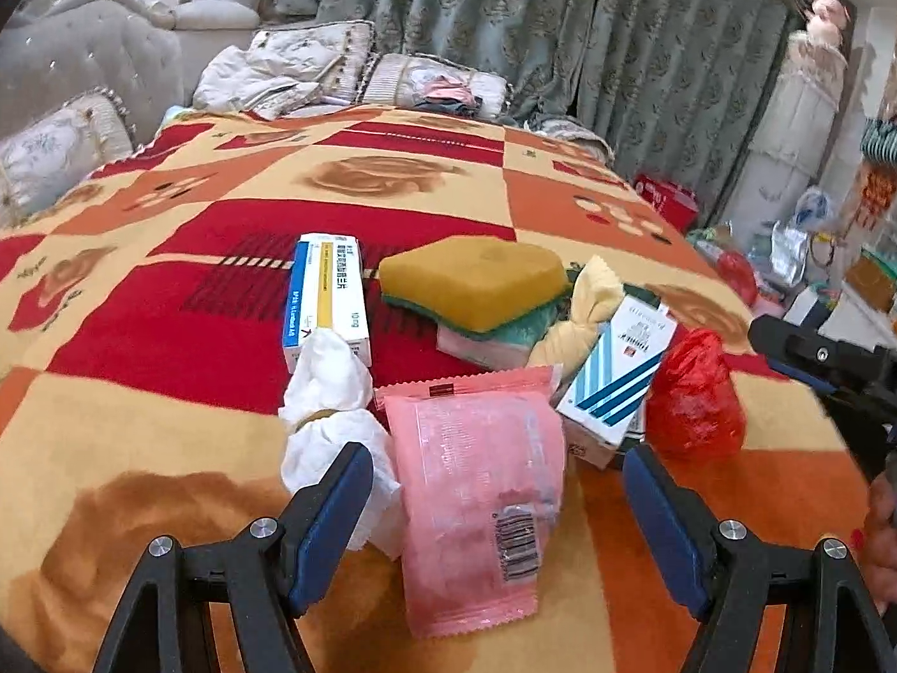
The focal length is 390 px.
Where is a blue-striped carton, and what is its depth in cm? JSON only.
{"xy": [621, 370], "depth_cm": 15.4}
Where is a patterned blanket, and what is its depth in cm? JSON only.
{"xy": [183, 344], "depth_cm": 16.7}
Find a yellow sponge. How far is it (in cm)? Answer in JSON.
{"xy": [471, 280], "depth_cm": 17.3}
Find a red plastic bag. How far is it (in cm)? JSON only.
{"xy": [694, 395], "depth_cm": 16.8}
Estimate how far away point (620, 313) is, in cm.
17.0
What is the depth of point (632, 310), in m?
0.171
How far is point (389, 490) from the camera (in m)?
0.117
